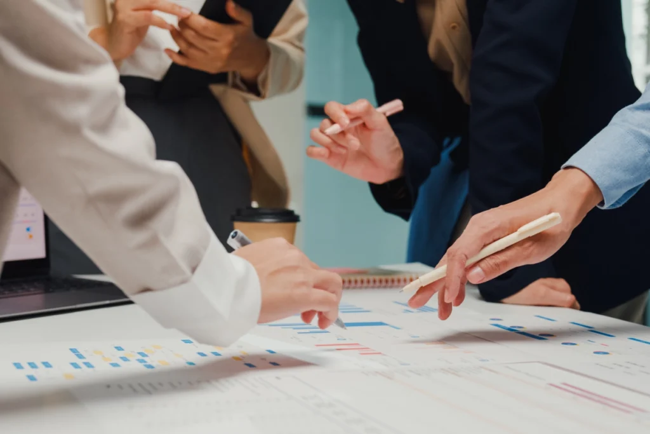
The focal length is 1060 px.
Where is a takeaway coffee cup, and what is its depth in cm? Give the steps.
Pixel: (266, 223)
Edge pixels: (233, 220), (297, 225)
Apparent size = sqrt((297 - 233)^2 + (225 - 220)^2) = 64 px
Real size: about 8.0 cm
Distance from the camera = focal length * real size / apparent size = 1060 * 8.0 / 64 = 132.5 cm
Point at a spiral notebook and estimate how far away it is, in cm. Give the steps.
Pixel: (374, 278)
Edge pixels: (328, 269), (418, 276)
Apparent size = sqrt((418 - 328)^2 + (276 - 269)^2) = 90 px
Real size: about 11.4 cm
Distance from the camera = focal length * real size / apparent size = 1060 * 11.4 / 90 = 134.3 cm
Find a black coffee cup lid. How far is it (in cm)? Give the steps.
Pixel: (266, 215)
Edge pixels: (233, 215), (299, 217)
Apparent size = sqrt((299 - 233)^2 + (217 - 215)^2) = 66 px
Real size: about 8.4 cm
Distance from the camera = focal length * real size / apparent size = 1060 * 8.4 / 66 = 134.9 cm
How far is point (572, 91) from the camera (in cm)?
127.1
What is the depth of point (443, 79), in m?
1.441
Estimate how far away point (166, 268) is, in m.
0.808
